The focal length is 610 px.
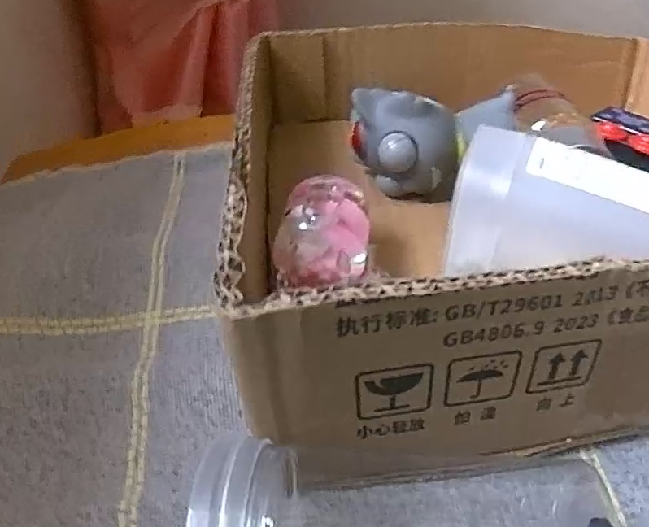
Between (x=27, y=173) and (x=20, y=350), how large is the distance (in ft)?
0.579

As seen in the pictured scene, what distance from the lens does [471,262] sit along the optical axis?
0.608ft

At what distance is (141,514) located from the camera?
172mm

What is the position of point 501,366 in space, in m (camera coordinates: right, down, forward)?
(0.045, 0.026, 0.150)

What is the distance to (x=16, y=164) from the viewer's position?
1.245 ft

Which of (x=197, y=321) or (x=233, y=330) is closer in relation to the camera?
(x=233, y=330)

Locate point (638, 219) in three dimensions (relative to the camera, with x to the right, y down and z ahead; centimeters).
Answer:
(8.9, -1.6, 15.9)

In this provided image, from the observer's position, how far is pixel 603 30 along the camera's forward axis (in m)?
0.997

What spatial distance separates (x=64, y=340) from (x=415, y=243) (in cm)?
14.9

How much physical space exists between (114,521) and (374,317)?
0.358 ft

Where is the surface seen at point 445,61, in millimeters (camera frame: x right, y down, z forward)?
(68, -122, 343)

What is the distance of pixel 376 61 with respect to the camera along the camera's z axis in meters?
0.341

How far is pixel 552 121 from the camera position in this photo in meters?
0.257

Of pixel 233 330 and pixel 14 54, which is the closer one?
pixel 233 330

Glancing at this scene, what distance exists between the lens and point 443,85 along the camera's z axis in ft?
1.153

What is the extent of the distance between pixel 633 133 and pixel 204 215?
0.724 feet

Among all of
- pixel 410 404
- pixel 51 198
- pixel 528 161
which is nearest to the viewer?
pixel 410 404

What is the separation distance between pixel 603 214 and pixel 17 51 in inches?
21.81

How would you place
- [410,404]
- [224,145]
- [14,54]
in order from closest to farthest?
[410,404] < [224,145] < [14,54]

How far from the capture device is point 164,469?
18.5cm

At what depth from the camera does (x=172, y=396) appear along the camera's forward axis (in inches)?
8.26

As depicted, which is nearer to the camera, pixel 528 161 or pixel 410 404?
pixel 410 404

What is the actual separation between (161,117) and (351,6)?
1.449ft
